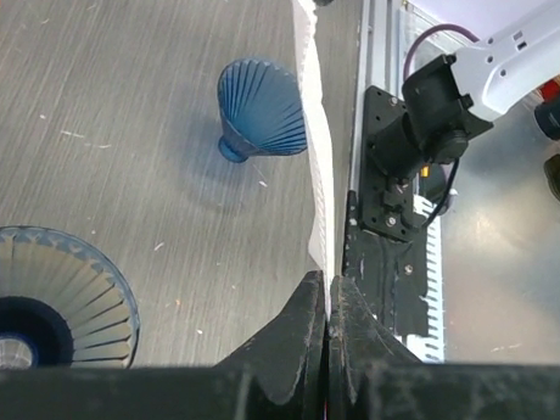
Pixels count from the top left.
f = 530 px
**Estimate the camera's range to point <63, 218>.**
Point <63, 218> sits about 41.4cm away.

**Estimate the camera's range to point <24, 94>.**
Point <24, 94> sits about 44.0cm away.

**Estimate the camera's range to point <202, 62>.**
Point <202, 62> sits about 54.3cm away.

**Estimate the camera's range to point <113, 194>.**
Point <113, 194> sits about 44.0cm away.

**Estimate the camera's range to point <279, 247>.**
Point <279, 247> sits about 49.5cm away.

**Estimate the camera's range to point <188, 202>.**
Point <188, 202> sits about 46.9cm away.

